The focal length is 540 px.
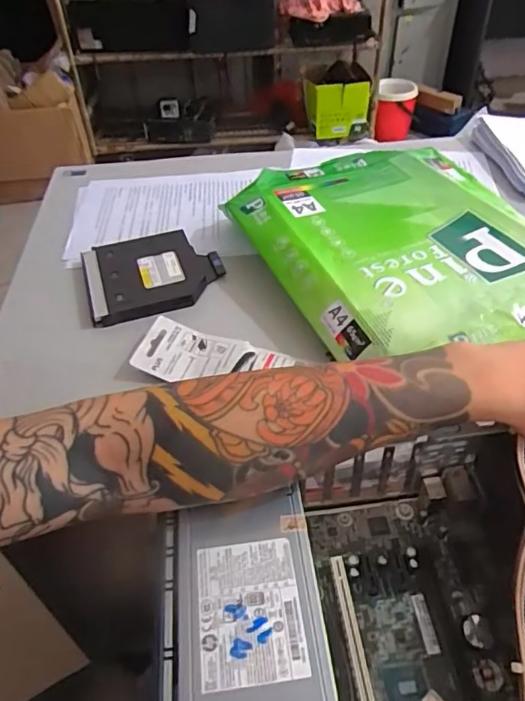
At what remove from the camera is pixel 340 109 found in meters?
2.460

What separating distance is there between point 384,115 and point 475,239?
7.660 ft

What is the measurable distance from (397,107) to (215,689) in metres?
2.832

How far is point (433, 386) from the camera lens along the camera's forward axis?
307mm

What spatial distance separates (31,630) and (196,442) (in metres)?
1.095

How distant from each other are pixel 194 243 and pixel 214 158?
28.0 cm

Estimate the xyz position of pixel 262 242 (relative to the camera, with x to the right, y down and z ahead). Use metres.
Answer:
(0.000, -0.119, 0.594)

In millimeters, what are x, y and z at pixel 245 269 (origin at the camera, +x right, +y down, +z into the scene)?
(-20, -99, 649)

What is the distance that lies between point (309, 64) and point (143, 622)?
2583 millimetres

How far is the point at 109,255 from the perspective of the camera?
26.18 inches

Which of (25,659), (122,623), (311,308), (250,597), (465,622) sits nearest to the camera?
(250,597)

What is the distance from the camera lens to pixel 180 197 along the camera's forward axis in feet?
2.615

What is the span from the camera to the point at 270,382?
1.021 ft

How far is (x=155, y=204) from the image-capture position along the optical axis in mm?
791

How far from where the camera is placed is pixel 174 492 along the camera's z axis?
0.299 metres

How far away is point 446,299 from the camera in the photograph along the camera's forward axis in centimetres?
48.8

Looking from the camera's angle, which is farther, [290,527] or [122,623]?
[122,623]

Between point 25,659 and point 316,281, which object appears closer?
point 316,281

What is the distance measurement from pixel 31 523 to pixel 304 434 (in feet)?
0.495

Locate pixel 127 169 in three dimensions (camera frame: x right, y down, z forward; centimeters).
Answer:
(-22.0, -29.4, 87.3)

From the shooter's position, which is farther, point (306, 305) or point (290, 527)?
point (306, 305)

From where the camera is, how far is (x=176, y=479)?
11.59 inches

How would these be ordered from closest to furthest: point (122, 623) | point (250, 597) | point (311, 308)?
point (250, 597) → point (311, 308) → point (122, 623)
